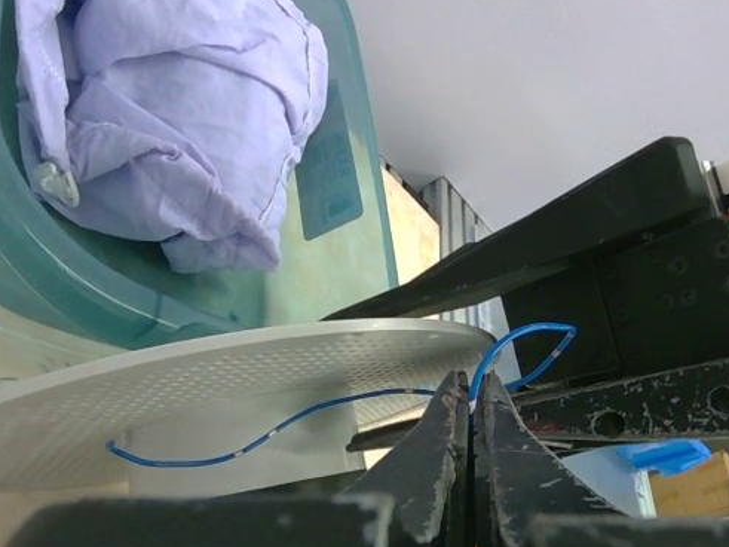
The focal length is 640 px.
**Quick one: the spot at column 674, row 353 or the spot at column 115, row 467, which is farther out from the camera?**
The spot at column 115, row 467

**How far back from the lens is the spot at column 400, row 85 in cm?**
68.5 centimeters

**Quick check: how far is the spot at column 382, row 45 from the spot at column 394, row 379 in cm?**
50.9 centimeters

**Tell me if the spot at column 394, row 379 is nearer to the camera than 50 centimeters.**
Yes

**How much distance separates the camera from the spot at column 400, row 360 in cm?**
19.8 centimeters

**Which object, the spot at column 342, row 214 or the spot at column 382, row 45, has more distance to the camera?**
The spot at column 382, row 45

